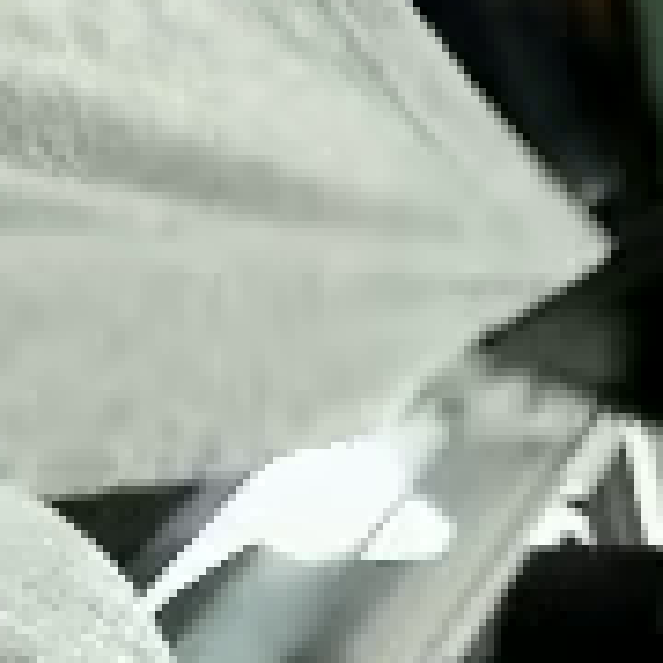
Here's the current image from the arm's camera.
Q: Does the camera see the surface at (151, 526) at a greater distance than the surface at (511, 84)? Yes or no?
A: no
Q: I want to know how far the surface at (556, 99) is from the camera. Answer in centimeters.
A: ~85.3 centimetres
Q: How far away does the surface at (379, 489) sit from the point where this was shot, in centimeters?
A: ~69.0 centimetres
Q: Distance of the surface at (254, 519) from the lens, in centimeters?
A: ~61.7 centimetres
